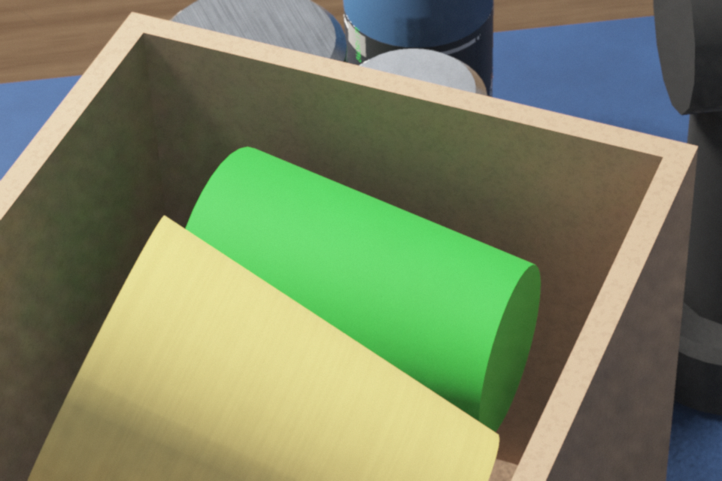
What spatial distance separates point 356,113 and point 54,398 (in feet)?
0.47

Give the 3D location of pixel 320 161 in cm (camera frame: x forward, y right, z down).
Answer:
(76.4, -1.4, -2.7)

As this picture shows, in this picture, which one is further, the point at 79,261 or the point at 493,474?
the point at 493,474

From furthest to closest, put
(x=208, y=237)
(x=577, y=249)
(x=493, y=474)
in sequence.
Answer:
(x=493, y=474) → (x=577, y=249) → (x=208, y=237)

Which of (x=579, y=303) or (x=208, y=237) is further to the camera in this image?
(x=579, y=303)

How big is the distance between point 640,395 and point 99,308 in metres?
0.19

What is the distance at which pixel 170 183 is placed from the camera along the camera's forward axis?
0.80m

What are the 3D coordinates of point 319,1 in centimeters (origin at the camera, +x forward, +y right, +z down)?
(138.1, -2.6, -14.8)

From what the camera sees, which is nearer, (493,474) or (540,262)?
(540,262)

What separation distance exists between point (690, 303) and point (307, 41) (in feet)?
0.57

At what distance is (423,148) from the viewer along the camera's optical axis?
0.74 metres

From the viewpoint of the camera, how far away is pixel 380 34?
0.88 m

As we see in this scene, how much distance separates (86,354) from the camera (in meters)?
0.78

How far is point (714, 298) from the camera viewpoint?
0.83 metres

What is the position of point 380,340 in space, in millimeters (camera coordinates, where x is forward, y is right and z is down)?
(681, 6, 31)

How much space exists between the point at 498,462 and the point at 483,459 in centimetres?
21.9

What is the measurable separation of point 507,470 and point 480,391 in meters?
0.16

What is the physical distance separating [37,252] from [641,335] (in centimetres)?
19.5

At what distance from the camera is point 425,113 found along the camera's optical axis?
0.73 meters

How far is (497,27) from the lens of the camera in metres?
1.41

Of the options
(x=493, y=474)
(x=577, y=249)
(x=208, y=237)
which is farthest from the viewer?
(x=493, y=474)

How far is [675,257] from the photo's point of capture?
28.24 inches

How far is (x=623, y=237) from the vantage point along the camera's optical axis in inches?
28.82
